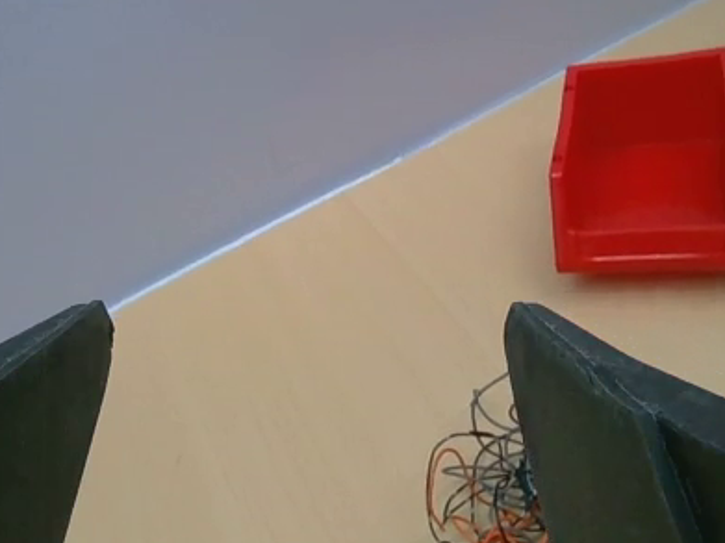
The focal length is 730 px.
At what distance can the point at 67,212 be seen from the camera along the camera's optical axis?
0.590 m

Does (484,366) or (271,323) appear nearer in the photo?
(484,366)

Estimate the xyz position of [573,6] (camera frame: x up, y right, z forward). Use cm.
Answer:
(25.3, 20.1, 68.6)

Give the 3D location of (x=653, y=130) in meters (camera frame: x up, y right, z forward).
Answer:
(0.112, 0.231, 0.578)

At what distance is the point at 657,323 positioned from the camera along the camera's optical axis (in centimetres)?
46.7

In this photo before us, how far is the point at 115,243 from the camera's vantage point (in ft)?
2.045

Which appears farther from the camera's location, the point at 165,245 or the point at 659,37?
the point at 659,37

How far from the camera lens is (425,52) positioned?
0.647 meters

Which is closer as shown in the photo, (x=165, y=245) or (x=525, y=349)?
(x=525, y=349)

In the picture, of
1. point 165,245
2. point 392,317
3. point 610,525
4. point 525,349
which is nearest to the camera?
point 610,525

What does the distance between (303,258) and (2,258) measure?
249 millimetres

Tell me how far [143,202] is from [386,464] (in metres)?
0.315

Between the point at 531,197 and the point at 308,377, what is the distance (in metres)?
0.233

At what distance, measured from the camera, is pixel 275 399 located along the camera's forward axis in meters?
0.513

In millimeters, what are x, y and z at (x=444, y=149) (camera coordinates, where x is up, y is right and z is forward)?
(115, 76, 678)

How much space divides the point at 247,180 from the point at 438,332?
9.34 inches

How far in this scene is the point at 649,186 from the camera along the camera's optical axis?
0.556 metres

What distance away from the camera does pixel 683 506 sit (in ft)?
0.261

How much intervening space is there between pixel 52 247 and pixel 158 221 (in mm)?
90

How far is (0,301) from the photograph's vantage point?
60.8 cm

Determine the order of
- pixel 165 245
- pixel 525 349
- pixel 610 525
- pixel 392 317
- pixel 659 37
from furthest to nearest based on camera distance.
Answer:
pixel 659 37, pixel 165 245, pixel 392 317, pixel 525 349, pixel 610 525

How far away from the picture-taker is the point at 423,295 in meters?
0.545

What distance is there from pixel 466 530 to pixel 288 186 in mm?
362
